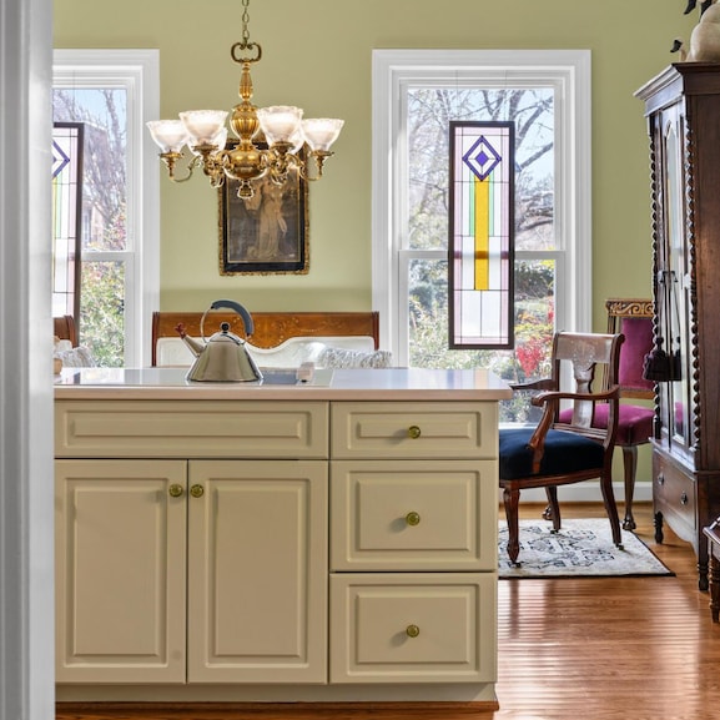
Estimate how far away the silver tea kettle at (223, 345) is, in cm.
321.9
